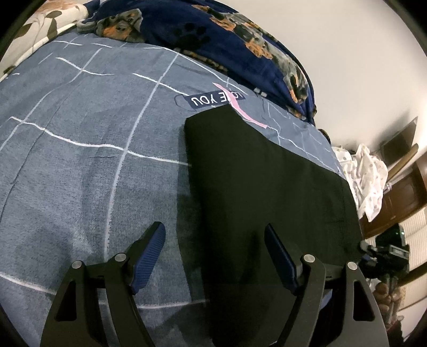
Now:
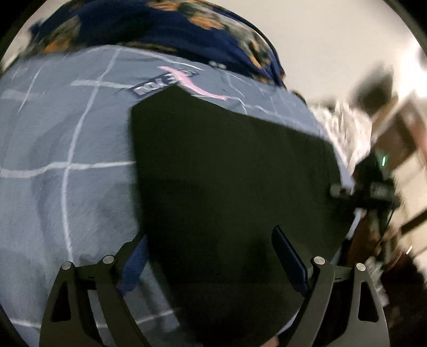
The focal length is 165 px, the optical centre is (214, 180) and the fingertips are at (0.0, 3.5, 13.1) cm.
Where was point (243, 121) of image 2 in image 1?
[277, 151]
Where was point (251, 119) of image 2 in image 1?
[283, 150]
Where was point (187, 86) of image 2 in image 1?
[234, 107]
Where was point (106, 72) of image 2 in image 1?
[165, 74]
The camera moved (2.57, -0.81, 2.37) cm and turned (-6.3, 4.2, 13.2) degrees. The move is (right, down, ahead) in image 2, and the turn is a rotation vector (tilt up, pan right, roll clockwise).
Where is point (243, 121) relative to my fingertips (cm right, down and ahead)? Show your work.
Match in image 1: (277, 151)
Lens distortion: too large to triangulate
Estimated depth: about 17.1 cm
Right of the camera: about 3.2 cm
Down from the camera: about -6.5 cm
Offset = (right, down, depth) - fingertips = (3.2, -6.5, 17.1) - (0.0, 3.5, 13.1) = (3.2, -10.0, 4.0) cm
Would the fingertips close on that exact spot? no
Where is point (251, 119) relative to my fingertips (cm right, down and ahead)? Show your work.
Match in image 1: (283, 150)
Lens distortion: too large to triangulate
Estimated depth: about 18.1 cm
Right of the camera: about 4.4 cm
Down from the camera: about -7.2 cm
Offset = (right, down, depth) - fingertips = (4.4, -7.2, 18.1) - (0.0, 3.5, 13.1) = (4.4, -10.7, 5.0) cm
Would the fingertips close on that exact spot? no
